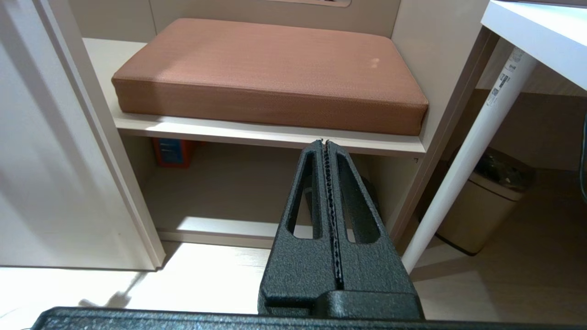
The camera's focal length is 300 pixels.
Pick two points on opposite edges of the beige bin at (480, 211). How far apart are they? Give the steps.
True size ≈ 32.7 cm
Edges: (457, 248), (514, 158)
Size in the image = √((514 − 457)² + (248 − 158)²) = 107 px
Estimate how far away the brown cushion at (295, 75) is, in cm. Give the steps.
True size ≈ 67.3 cm
Edges: (126, 62), (418, 86)
Size in the image = √((418 − 126)² + (86 − 62)²) = 293 px
Distance = focal length × true size ÷ size in the image = 300 × 67.3 ÷ 293 = 68.9 cm
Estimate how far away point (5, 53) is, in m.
0.443
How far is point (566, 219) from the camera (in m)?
1.085
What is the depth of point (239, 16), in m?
0.937
